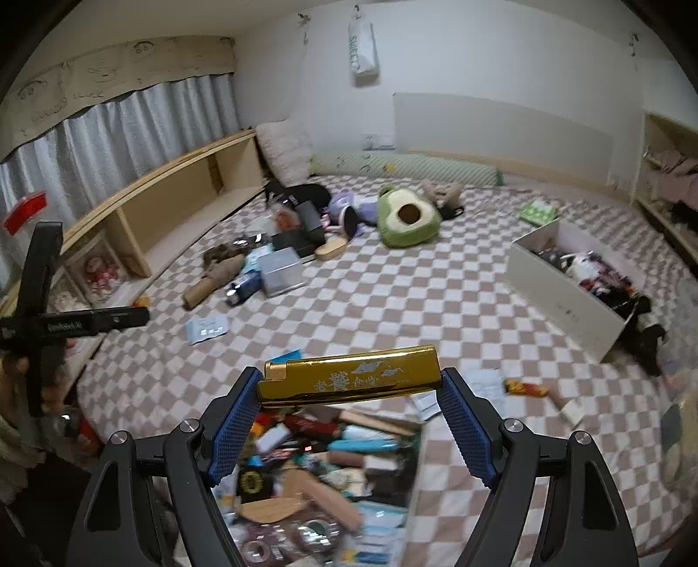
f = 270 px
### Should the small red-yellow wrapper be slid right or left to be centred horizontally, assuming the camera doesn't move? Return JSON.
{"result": "left"}

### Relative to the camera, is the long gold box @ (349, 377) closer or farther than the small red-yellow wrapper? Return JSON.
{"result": "closer"}

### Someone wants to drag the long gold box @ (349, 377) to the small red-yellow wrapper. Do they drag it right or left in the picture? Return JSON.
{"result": "right"}

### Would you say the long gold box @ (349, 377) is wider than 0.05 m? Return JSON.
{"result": false}

